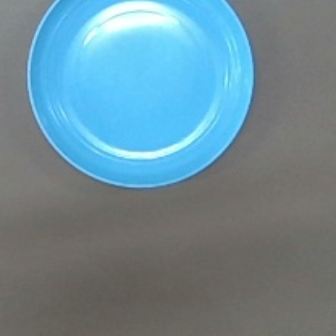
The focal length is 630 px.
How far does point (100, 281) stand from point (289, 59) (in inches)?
10.72

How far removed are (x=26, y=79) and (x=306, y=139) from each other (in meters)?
0.263

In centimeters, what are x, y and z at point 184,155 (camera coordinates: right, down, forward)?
(1.5, -1.2, 56.9)

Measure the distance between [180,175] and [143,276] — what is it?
0.110 m

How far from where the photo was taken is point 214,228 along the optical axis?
1.961 ft

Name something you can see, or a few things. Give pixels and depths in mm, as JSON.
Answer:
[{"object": "blue plate", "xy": [143, 76], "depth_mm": 561}]

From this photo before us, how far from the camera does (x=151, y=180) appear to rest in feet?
1.850

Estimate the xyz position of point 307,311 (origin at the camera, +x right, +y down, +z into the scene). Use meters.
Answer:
(0.133, 0.135, 0.619)

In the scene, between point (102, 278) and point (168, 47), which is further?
point (102, 278)

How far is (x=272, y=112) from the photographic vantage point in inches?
22.87

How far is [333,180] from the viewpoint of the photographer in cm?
59.6

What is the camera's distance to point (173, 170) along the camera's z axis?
566 millimetres

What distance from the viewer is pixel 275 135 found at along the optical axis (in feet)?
1.919

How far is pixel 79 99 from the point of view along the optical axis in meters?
0.559

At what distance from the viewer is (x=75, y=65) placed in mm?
554

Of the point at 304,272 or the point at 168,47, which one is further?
the point at 304,272

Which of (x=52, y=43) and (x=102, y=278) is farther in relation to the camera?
(x=102, y=278)

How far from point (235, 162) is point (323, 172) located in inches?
3.30
